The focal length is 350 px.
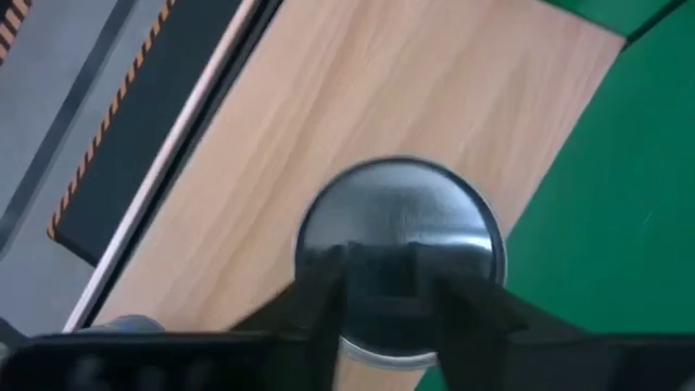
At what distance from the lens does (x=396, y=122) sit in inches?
8.05

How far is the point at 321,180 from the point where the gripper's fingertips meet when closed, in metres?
0.11

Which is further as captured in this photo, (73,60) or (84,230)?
(73,60)

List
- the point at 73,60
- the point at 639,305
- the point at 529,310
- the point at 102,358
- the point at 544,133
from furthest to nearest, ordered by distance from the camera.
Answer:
the point at 73,60
the point at 639,305
the point at 544,133
the point at 529,310
the point at 102,358

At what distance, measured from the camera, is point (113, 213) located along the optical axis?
262mm

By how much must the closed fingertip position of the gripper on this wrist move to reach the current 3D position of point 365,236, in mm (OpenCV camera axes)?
(-5, -6, 13)

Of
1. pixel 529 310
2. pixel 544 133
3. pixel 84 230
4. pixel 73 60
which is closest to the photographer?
pixel 529 310

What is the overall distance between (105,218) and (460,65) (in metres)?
0.27

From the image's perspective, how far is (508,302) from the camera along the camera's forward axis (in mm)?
69

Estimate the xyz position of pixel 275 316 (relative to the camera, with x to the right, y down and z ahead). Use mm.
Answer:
(-13, 21, 63)

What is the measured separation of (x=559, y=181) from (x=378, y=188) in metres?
0.17

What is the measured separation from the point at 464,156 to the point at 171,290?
19.4 centimetres

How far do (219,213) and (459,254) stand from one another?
15.3cm

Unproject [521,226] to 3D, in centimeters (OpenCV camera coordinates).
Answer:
(11.3, 1.8, 23.2)

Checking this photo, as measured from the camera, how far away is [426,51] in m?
0.20

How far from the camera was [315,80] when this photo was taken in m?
0.21

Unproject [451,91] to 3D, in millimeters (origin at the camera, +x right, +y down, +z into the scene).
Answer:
(58, -61, 201)

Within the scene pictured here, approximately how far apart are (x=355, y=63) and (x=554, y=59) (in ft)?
0.36

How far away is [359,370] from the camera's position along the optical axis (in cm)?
19.9

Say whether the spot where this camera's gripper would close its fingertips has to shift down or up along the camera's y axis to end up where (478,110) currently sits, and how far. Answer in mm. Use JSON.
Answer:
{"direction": "up", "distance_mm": 69}

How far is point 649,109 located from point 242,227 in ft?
0.89

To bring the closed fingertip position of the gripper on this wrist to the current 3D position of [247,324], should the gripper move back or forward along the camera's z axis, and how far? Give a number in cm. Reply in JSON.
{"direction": "back", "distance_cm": 4.8}

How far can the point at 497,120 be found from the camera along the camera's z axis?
0.20m

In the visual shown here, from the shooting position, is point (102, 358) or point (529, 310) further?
point (529, 310)

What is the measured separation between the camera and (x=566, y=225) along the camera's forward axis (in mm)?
228

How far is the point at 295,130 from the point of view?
21.3cm

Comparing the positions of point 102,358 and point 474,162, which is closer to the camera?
point 102,358
